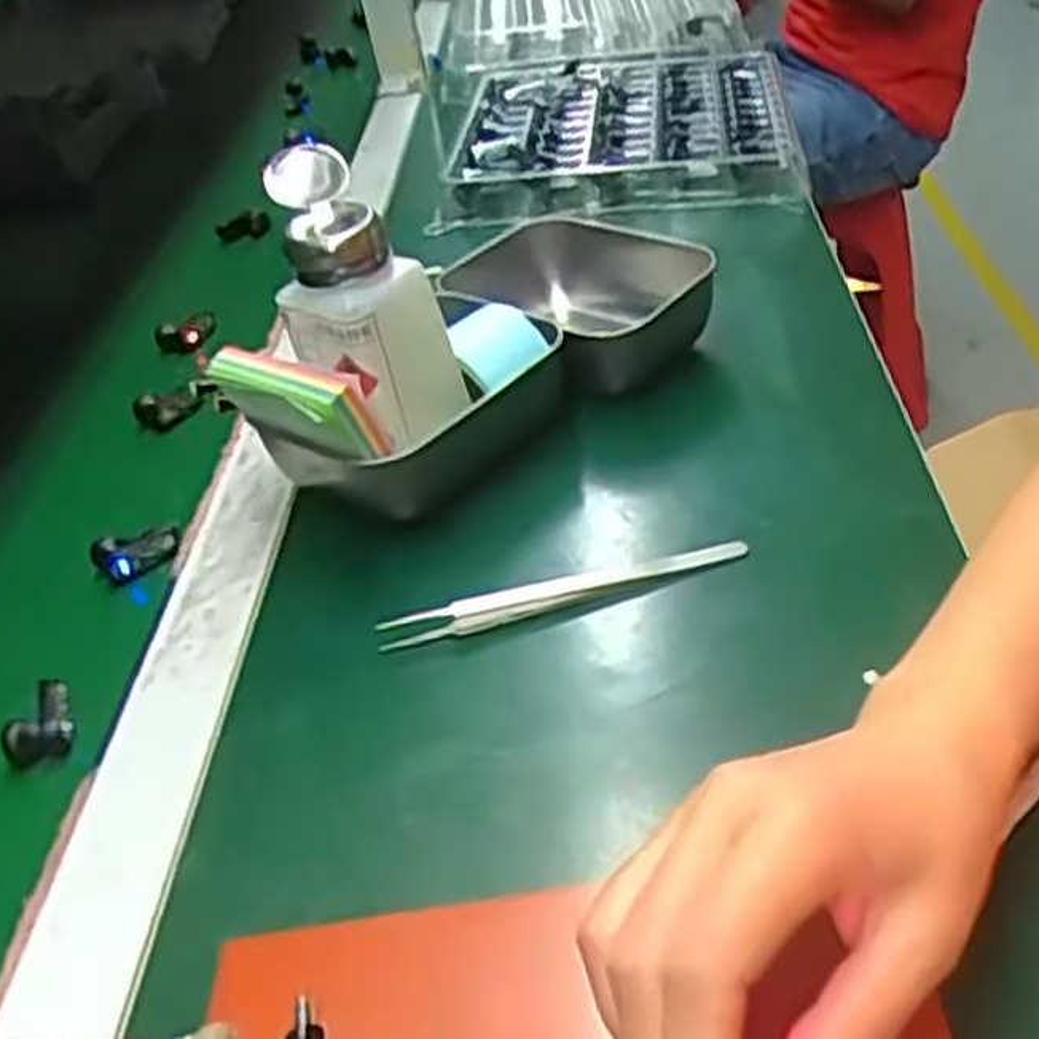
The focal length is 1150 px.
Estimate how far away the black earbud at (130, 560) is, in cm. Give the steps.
Opposite edges: (90, 557), (181, 541)
Physical span across the view: about 4.2 cm
Span in pixels = sqrt((181 - 90)^2 + (557 - 541)^2) = 92 px
Depth = focal length * physical span / span in pixels = 1150 * 4.2 / 92 = 52.5 cm
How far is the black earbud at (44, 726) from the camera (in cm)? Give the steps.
Opposite edges: (39, 680), (39, 764)
Physical span across the view: about 3.2 cm
Span in pixels = 764 - 680 = 84 px
Depth = focal length * physical span / span in pixels = 1150 * 3.2 / 84 = 43.8 cm
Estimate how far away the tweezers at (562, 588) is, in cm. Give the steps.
Opposite edges: (386, 634), (748, 545)
Physical span across the view: about 15.4 cm
Span in pixels = sqrt((748 - 386)^2 + (634 - 545)^2) = 373 px
Depth = focal length * physical span / span in pixels = 1150 * 15.4 / 373 = 47.5 cm
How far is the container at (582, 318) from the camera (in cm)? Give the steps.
Opposite edges: (293, 483), (701, 244)
Physical span across the view: about 23.8 cm
Span in pixels = sqrt((701 - 293)^2 + (483 - 244)^2) = 473 px
Depth = focal length * physical span / span in pixels = 1150 * 23.8 / 473 = 57.9 cm
